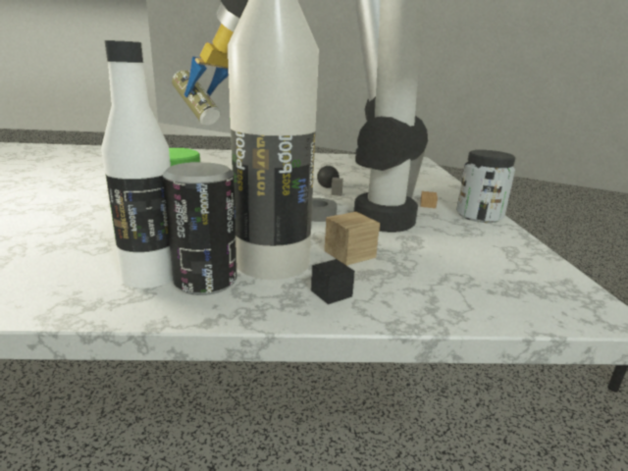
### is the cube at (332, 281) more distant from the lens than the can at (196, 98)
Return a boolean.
false

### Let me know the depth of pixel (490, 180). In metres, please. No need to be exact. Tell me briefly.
Looks like 0.62 m.

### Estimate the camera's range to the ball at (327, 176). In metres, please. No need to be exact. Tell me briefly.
Somewhere near 0.77 m.

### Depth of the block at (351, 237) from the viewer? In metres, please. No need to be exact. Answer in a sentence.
That's 0.49 m.

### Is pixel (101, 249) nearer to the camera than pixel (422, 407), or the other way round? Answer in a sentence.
Pixel (101, 249) is nearer.

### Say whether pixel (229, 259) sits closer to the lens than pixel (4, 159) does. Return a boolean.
true

